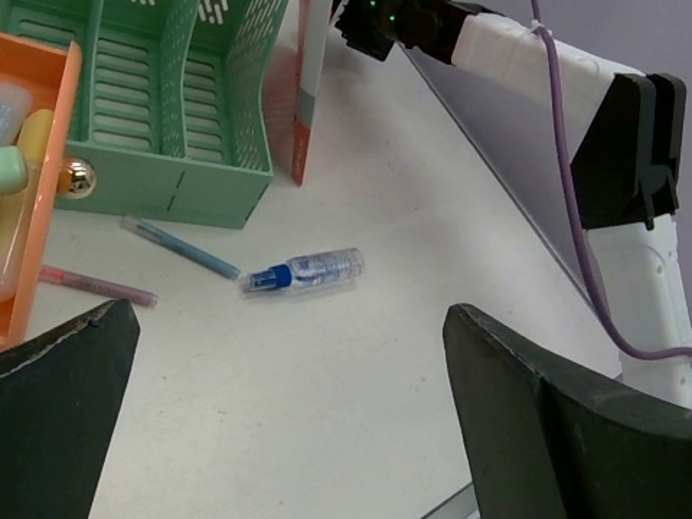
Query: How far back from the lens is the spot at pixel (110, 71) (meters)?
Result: Along the camera's viewing axis, the spot at pixel (110, 71) is 0.605 meters out.
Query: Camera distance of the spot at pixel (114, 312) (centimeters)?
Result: The spot at pixel (114, 312) is at a depth of 13.5 centimeters.
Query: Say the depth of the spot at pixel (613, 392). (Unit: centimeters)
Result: The depth of the spot at pixel (613, 392) is 8.9 centimeters.
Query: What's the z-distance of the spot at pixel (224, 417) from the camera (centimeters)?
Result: The spot at pixel (224, 417) sits 47.3 centimeters from the camera.
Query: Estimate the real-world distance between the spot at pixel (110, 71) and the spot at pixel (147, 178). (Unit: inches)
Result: The vector from the spot at pixel (110, 71) to the spot at pixel (147, 178) has a length of 7.9 inches.
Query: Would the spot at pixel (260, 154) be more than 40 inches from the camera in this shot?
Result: nope
